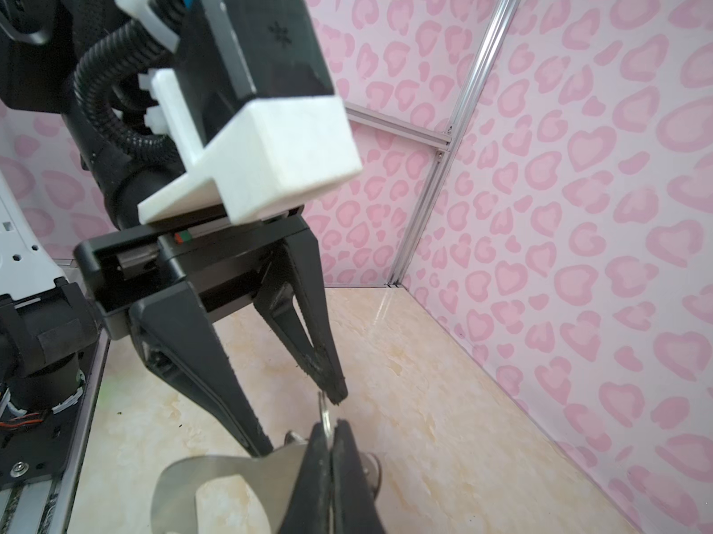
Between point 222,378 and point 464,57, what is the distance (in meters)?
0.87

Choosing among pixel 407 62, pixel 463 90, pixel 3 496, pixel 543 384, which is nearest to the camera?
pixel 3 496

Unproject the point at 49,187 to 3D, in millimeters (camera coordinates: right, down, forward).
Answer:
(-548, -133, 482)

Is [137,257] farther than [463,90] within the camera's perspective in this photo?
No

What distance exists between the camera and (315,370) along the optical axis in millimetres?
159

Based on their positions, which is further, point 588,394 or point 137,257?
point 588,394

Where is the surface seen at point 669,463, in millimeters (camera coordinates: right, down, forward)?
(460, 272, 489)

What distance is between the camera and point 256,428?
114 millimetres

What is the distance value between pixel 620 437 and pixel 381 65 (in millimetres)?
788

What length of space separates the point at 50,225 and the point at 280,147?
2.344ft

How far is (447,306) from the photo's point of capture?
825mm

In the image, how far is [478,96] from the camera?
77.9cm

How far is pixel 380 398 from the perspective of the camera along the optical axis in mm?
526

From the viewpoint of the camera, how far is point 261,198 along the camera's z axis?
7.1cm

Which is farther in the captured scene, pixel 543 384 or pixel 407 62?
pixel 407 62

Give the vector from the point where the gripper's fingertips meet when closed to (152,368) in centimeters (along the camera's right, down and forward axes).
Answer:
(-8.4, -0.7, 3.5)

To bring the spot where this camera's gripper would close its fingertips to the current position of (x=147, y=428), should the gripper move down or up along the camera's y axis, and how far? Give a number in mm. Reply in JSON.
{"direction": "down", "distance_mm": 140}

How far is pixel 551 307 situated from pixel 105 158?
28.05 inches

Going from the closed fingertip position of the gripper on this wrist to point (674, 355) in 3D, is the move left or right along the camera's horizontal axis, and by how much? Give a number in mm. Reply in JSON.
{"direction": "right", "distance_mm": 478}

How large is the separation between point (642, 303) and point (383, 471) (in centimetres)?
47.8

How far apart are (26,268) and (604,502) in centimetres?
83.0

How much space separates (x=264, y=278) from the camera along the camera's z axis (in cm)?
16.7

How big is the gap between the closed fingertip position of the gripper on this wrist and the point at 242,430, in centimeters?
4.0

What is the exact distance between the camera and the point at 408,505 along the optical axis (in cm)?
39.2

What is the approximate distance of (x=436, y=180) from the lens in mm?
849

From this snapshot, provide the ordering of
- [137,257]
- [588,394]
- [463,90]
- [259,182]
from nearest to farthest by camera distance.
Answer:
[259,182] < [137,257] < [588,394] < [463,90]

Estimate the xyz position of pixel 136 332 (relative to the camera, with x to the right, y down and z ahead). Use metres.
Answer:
(-0.084, 0.023, 0.106)
